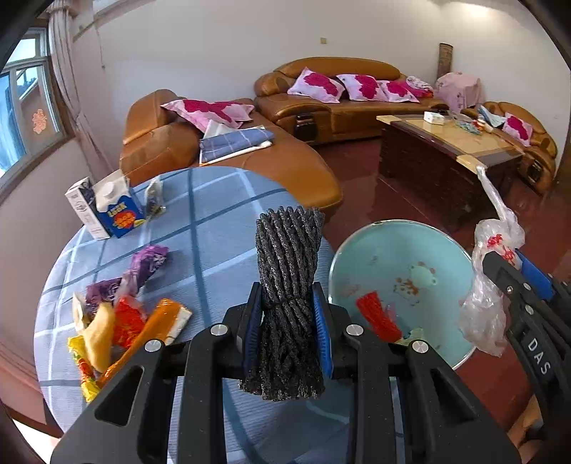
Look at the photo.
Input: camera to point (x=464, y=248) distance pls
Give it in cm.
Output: 91.9 cm from the camera.
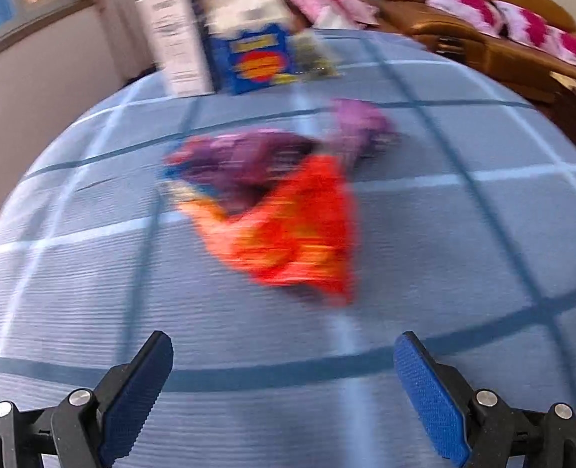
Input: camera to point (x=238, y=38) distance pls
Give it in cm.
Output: 25.4 cm from the camera.
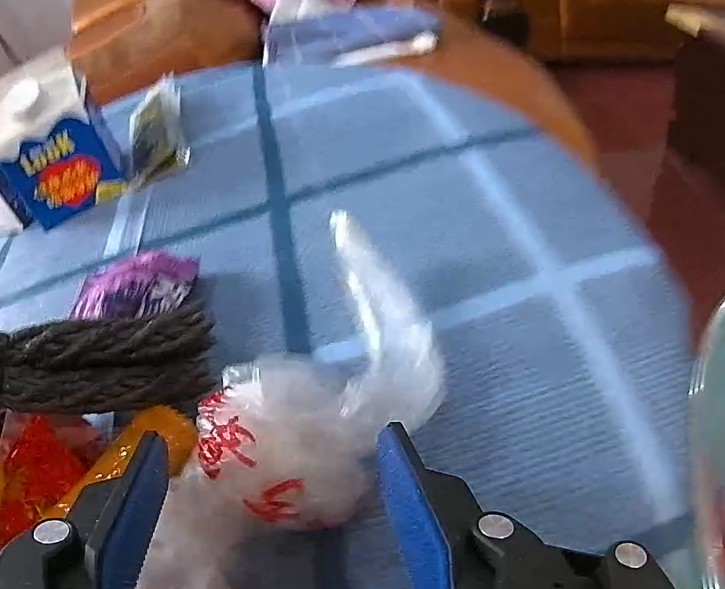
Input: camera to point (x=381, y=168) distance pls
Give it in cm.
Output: 25.5 cm from the camera.
